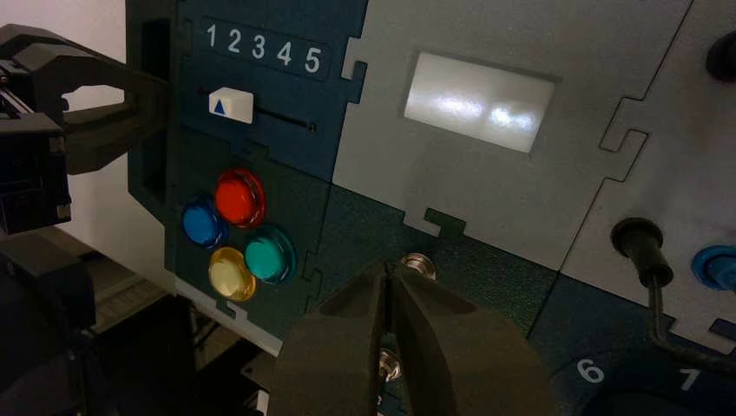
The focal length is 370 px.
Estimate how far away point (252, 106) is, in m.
0.180
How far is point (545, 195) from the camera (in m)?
0.135
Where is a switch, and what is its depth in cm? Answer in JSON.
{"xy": [231, 101], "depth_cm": 17.1}
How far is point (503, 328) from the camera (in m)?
0.079
